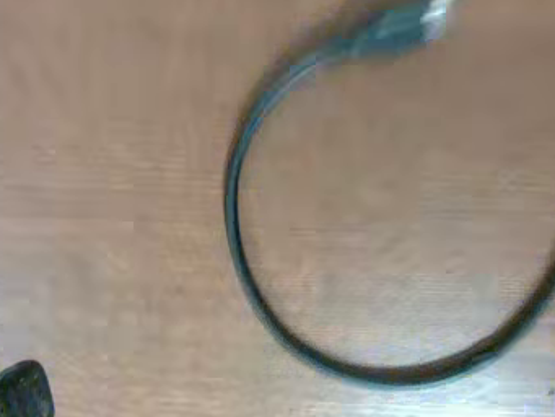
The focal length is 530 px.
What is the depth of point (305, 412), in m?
0.242
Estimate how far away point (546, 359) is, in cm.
23.8
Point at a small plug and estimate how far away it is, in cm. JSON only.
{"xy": [407, 25], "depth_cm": 22.7}
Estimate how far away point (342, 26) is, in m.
0.230
